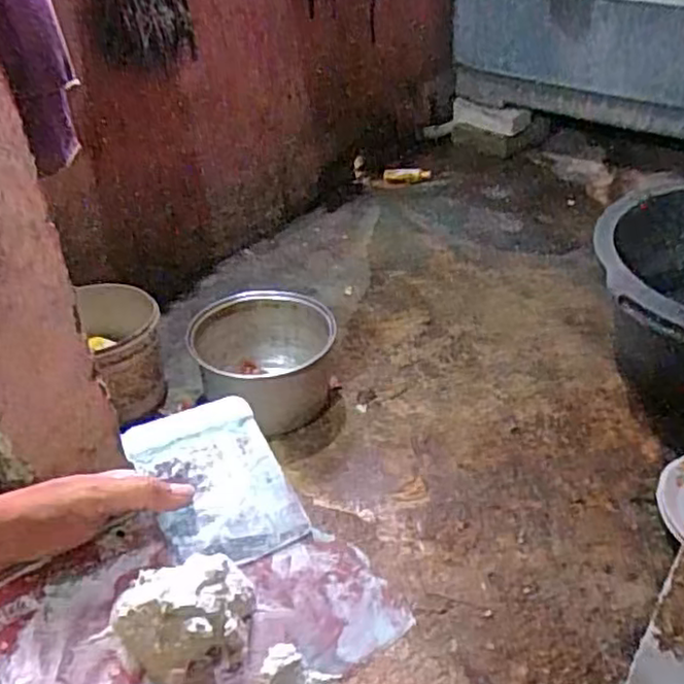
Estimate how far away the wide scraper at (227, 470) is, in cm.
41.4
